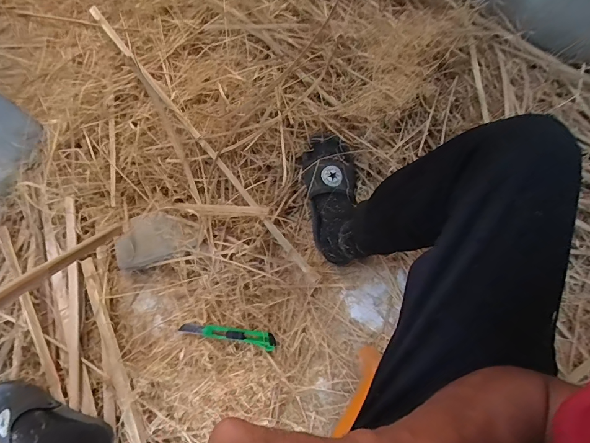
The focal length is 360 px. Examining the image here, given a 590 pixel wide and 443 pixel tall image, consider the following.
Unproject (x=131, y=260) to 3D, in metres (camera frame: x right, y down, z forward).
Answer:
(-0.346, 0.083, 0.762)

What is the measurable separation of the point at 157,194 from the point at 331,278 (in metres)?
0.434

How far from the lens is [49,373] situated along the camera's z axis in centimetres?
70.7

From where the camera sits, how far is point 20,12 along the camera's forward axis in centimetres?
104.8

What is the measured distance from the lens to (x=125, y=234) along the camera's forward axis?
0.763m

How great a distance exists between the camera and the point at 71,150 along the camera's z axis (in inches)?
31.04

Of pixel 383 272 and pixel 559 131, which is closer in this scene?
pixel 559 131

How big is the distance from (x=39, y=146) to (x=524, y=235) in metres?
0.934

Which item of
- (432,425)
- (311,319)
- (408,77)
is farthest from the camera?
(311,319)

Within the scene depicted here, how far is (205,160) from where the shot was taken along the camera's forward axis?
756 mm

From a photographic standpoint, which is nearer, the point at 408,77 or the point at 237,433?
the point at 237,433

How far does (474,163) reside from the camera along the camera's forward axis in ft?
1.259

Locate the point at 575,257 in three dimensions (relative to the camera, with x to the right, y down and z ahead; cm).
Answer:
(58.4, 7.4, 74.9)

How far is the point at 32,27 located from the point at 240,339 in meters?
1.047

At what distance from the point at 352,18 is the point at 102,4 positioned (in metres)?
0.687

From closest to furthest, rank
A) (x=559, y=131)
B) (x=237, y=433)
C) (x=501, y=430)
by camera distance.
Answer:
(x=237, y=433), (x=501, y=430), (x=559, y=131)

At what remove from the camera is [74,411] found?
2.218ft

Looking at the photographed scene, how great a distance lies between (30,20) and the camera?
1029 millimetres

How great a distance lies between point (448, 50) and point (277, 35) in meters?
0.335

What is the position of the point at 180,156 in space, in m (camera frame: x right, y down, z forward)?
(-0.239, -0.136, 0.752)

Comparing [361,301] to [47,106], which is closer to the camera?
[361,301]

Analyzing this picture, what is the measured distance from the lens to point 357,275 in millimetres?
781

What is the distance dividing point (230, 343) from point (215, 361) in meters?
0.044
